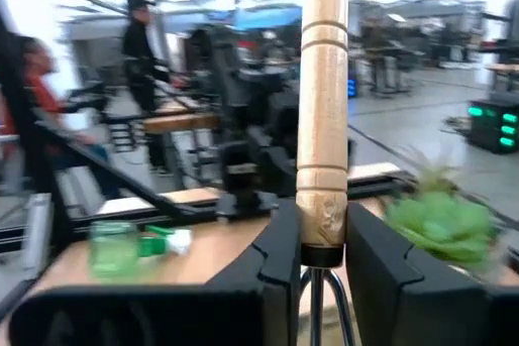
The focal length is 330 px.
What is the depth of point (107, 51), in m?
3.875
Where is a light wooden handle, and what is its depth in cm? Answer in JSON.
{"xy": [323, 104], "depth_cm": 10.5}
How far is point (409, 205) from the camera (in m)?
0.338
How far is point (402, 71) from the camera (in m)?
5.285
